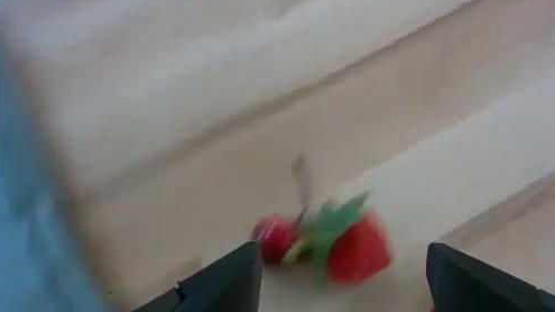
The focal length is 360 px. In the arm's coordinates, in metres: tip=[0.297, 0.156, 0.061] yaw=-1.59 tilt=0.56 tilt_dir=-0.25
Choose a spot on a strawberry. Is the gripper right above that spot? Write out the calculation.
Strawberry: at (355, 249)
Spot straight below the gripper: (327, 259)
Offset right in the picture ≈ 0.011 m
Offset up in the picture ≈ 0.004 m
Picture right, in the arm's axes = (cos(yaw), sin(yaw)) = (cos(-1.59), sin(-1.59)) = (-0.019, -1.000)
Picture up, in the arm's axes = (-sin(yaw), cos(yaw)) = (1.000, -0.019)
Move = offset right × picture right + offset up × picture up = 0.011 × (-0.019, -1.000) + 0.004 × (1.000, -0.019) = (0.004, -0.011) m
Goal = tip + move = (0.297, 0.156) + (0.004, -0.011) = (0.301, 0.145) m
Length of the move = √(0.004² + (-0.011)²) = 0.012 m
Lined up (within 0.02 m)? 0.012 < 0.02, so yes
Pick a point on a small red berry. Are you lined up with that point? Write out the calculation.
Small red berry: at (273, 236)
Spot straight below the gripper: (327, 259)
Offset right in the picture ≈ -0.020 m
Offset up in the picture ≈ 0.010 m
Picture right, in the arm's axes = (cos(yaw), sin(yaw)) = (cos(-1.59), sin(-1.59)) = (-0.019, -1.000)
Picture up, in the arm's axes = (-sin(yaw), cos(yaw)) = (1.000, -0.019)
Move = offset right × picture right + offset up × picture up = -0.020 × (-0.019, -1.000) + 0.010 × (1.000, -0.019) = (0.010, 0.020) m
Goal = tip + move = (0.297, 0.156) + (0.010, 0.020) = (0.307, 0.176) m
Length of the move = √(0.010² + 0.020²) = 0.022 m
Lined up (within 0.02 m)? 0.022 ≥ 0.02, so no
